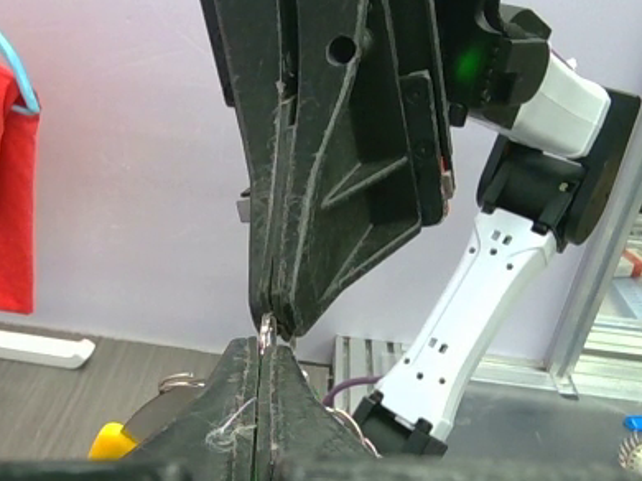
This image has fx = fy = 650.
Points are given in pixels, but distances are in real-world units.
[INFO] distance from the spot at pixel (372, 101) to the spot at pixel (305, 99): 3 centimetres
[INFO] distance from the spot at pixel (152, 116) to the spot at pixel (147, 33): 9 centimetres
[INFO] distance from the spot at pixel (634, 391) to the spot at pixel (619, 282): 31 centimetres
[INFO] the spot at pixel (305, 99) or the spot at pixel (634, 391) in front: The spot at pixel (305, 99)
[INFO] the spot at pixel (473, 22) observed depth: 31 centimetres
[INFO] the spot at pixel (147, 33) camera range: 70 centimetres
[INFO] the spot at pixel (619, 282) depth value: 112 centimetres
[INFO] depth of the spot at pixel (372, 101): 20 centimetres
